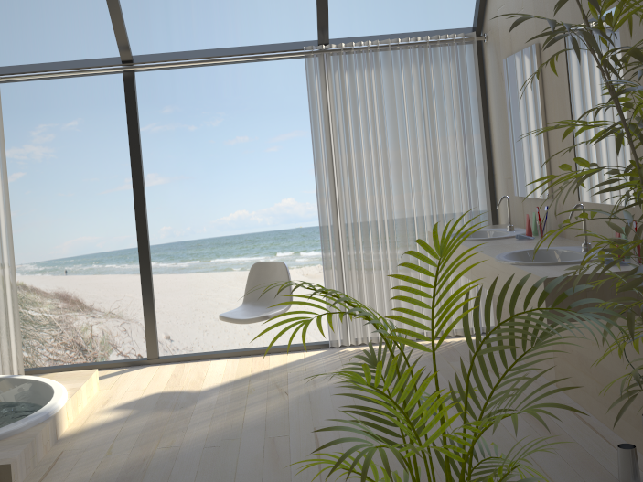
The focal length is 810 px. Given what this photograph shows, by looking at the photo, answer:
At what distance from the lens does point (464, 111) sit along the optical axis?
5.58 m

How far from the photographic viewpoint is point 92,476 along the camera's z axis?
3.64 m

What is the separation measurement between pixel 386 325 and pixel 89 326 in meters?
14.1

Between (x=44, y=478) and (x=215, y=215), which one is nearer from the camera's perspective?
(x=44, y=478)

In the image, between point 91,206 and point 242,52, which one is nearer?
point 242,52

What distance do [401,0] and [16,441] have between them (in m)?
13.1

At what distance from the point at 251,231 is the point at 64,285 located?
144 inches

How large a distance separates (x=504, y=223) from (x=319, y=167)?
132 cm

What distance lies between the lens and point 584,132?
3.96 m

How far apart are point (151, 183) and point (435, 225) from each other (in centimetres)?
1437

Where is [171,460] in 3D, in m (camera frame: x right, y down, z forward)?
(-0.68, 0.99, 3.77)

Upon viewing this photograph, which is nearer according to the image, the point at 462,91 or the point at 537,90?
the point at 537,90

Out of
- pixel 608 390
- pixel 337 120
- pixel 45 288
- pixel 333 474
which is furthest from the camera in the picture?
pixel 45 288

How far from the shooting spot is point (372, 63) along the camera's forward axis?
551 centimetres

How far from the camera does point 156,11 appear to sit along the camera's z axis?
15.4 metres

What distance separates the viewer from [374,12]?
1544 centimetres

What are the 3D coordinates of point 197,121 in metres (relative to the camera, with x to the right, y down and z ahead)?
(-2.44, -2.34, 15.66)

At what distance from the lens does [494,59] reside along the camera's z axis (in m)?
5.37

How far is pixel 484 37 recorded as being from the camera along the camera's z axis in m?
5.49

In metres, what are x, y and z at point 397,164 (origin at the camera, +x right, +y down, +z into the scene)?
(0.52, -0.53, 5.55)

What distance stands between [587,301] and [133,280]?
14.3 m

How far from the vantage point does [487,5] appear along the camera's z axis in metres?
5.40

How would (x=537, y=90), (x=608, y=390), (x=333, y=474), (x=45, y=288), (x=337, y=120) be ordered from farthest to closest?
(x=45, y=288), (x=337, y=120), (x=537, y=90), (x=608, y=390), (x=333, y=474)
